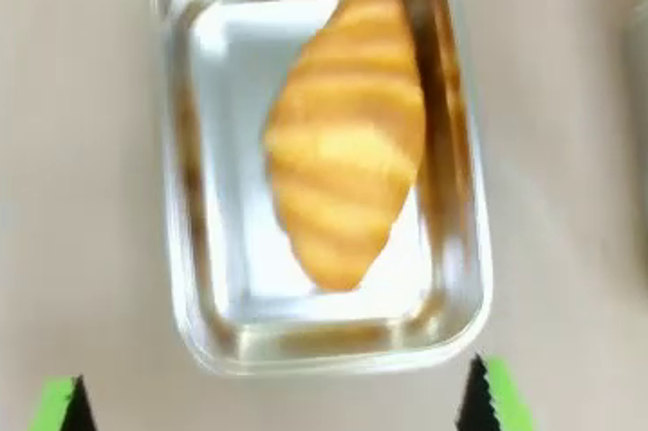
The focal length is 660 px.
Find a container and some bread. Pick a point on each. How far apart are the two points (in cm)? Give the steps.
Container: pixel (179, 110), depth ≈ 27.4 cm
Bread: pixel (347, 134), depth ≈ 26.3 cm
Offset in the image plane ≈ 7.0 cm
Depth offset = 27.4 - 26.3 = 1.1 cm
Total distance = √(offset in the image plane² + depth offset²) = √(7.0² + 1.1²) = 7.1 cm
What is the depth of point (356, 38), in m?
0.277
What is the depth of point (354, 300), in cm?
30.3
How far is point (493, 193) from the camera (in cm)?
30.9
